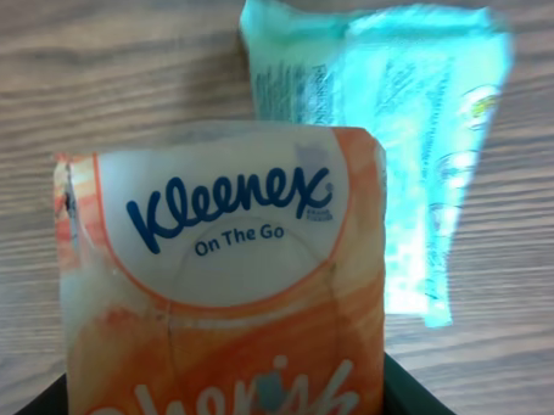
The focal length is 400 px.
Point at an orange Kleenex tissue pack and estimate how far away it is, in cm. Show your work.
Pixel: (220, 214)
Opposite edges: (61, 277), (384, 277)
Size in pixels = 384 - 61 = 323 px
Real size ~ 5.0 cm
Depth = focal length * real size / size in pixels = 400 * 5.0 / 323 = 6.2 cm
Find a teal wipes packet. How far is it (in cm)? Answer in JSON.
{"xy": [396, 69], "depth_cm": 11.1}
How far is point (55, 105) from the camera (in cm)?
16.2
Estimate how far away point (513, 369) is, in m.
0.189
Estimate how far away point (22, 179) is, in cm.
18.0
